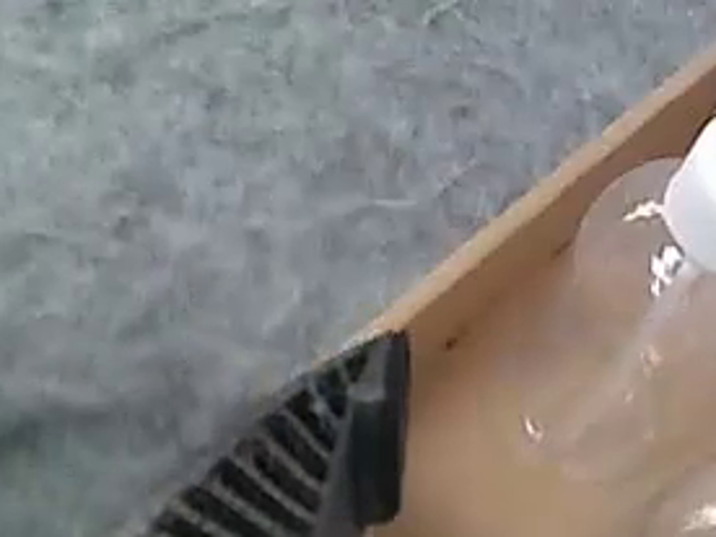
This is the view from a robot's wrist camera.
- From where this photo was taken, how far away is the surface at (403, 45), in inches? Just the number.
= 12.9
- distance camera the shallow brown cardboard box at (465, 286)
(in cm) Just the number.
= 25.1
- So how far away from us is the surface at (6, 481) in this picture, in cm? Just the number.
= 26.8
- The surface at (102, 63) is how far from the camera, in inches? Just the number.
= 12.4
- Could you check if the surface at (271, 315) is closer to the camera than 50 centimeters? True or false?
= true
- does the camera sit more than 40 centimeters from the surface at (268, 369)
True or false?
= false
